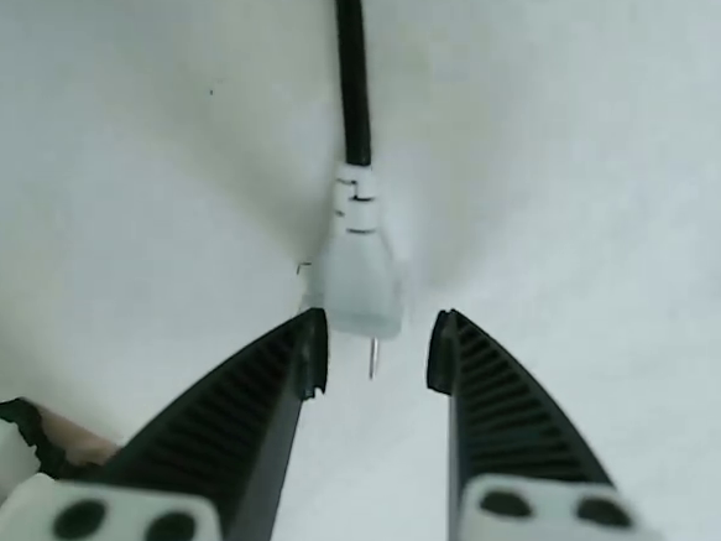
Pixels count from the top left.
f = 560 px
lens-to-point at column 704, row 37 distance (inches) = 4
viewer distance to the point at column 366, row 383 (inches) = 6
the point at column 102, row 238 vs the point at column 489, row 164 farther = point at column 102, row 238
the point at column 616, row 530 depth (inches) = 3
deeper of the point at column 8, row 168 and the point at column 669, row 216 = point at column 8, row 168
